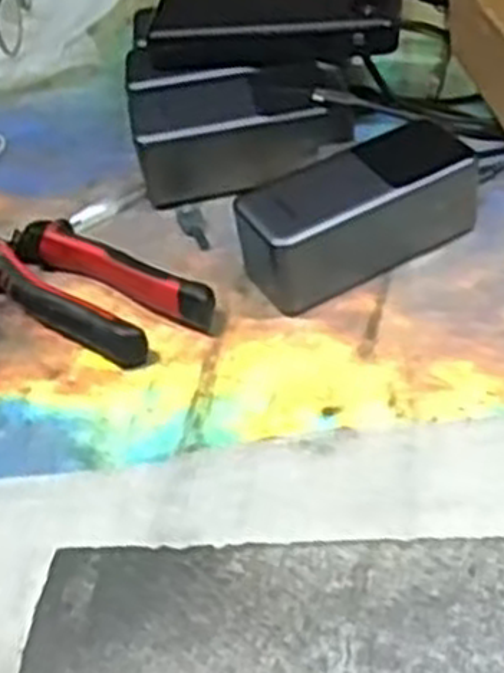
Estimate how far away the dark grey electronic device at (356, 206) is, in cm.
56.7
